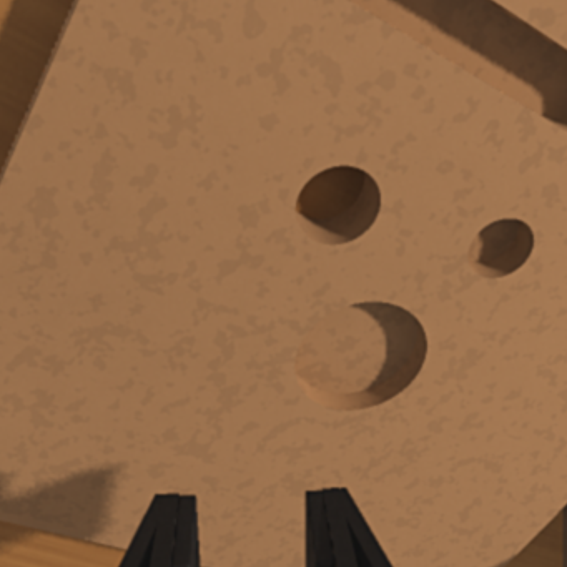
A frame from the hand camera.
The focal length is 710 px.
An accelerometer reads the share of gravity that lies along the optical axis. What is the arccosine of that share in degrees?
Around 34°.
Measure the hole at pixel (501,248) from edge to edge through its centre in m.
Around 0.01 m.
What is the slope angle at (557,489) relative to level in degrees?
Around 0°.
